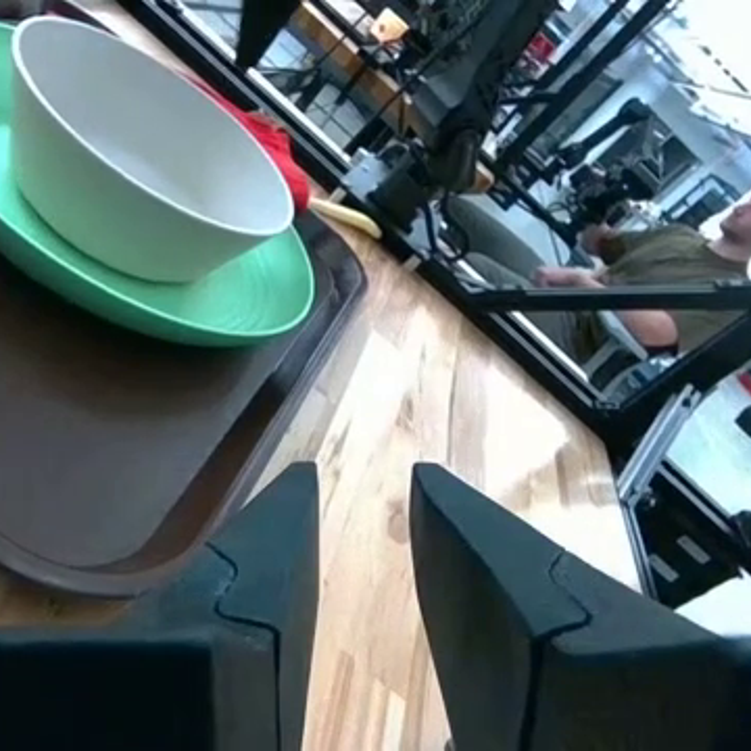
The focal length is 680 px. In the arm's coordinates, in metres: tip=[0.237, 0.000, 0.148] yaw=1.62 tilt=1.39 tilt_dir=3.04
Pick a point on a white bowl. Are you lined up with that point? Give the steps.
White bowl: pixel (140, 153)
Spot straight below the gripper: below the picture
Offset right in the picture ≈ -0.071 m
Offset up in the picture ≈ 0.371 m
Picture right, in the arm's axes = (cos(yaw), sin(yaw)) = (cos(1.62), sin(1.62)) = (-0.049, 0.999)
Picture up, in the arm's axes = (-sin(yaw), cos(yaw)) = (-0.999, -0.049)
Move = offset right * picture right + offset up * picture up = -0.071 * (-0.049, 0.999) + 0.371 * (-0.999, -0.049) = (-0.367, -0.089) m
Target = tip + move = (0.237, 0.000) + (-0.367, -0.089) = (-0.130, -0.089) m
Distance to move = sqrt((-0.367)^2 + (-0.089)^2) = 0.378 m
Lined up (within 0.02 m)? 0.378 >= 0.02, so no
